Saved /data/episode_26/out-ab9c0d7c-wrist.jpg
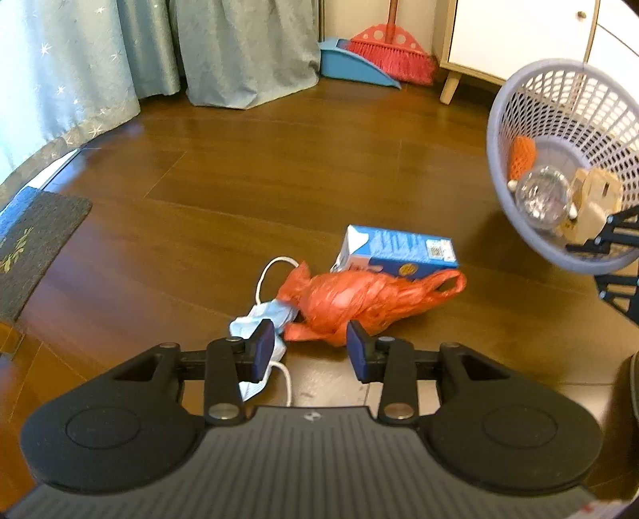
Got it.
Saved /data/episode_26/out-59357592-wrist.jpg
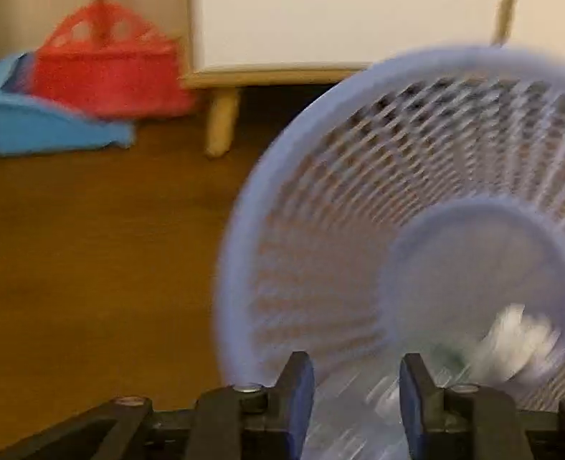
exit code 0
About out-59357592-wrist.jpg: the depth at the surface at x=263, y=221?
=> 28.9 cm.
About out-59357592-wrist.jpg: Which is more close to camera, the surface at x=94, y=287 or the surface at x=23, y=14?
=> The surface at x=94, y=287.
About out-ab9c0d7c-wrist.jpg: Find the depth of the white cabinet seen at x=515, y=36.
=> 44.9 cm.
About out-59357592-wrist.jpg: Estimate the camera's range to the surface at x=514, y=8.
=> 59.1 cm.
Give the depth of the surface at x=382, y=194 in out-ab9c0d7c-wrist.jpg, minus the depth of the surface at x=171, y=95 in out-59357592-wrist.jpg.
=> -33.9 cm.
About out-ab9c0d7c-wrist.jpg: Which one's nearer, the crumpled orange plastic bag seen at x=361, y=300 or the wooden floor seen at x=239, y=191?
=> The crumpled orange plastic bag.
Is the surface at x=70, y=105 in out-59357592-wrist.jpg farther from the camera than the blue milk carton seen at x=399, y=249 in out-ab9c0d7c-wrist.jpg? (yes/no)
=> Yes.
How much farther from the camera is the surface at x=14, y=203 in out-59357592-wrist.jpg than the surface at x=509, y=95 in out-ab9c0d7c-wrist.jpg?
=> 40.4 cm.
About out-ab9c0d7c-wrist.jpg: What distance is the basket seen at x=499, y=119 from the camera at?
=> 25.8 cm.
